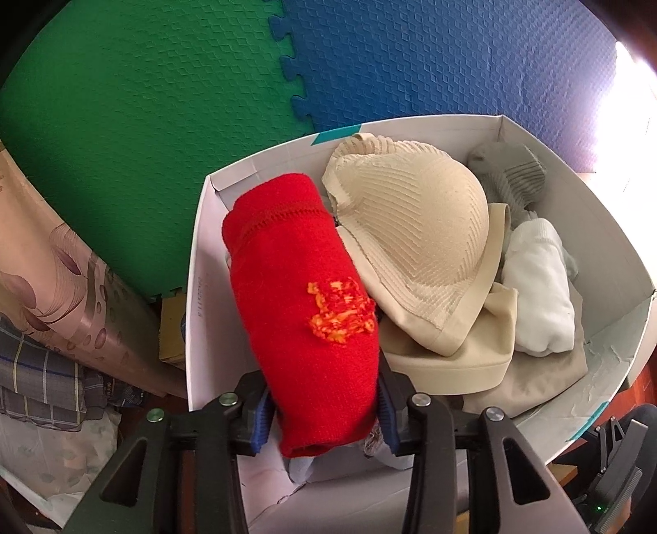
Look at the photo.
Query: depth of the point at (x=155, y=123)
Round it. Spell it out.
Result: twenty-seven centimetres
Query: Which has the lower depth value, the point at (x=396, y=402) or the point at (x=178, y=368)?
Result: the point at (x=396, y=402)
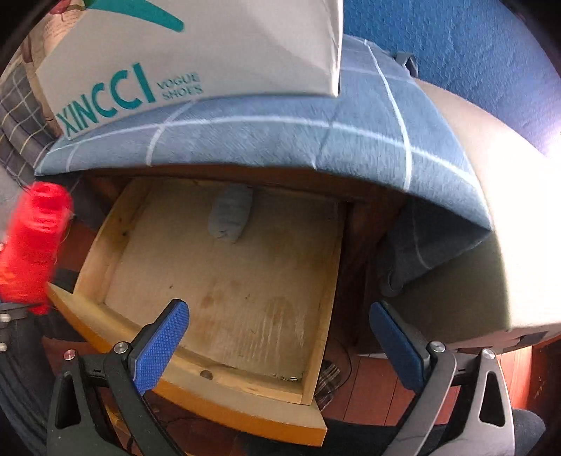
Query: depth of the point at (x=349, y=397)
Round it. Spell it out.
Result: thirty-nine centimetres
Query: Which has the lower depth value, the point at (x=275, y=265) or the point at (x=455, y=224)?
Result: the point at (x=455, y=224)
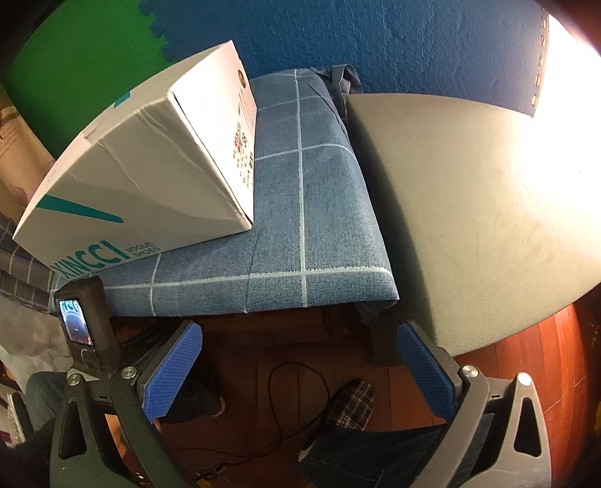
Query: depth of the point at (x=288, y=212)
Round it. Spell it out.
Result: seventeen centimetres
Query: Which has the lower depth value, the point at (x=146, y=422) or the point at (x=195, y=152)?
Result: the point at (x=146, y=422)
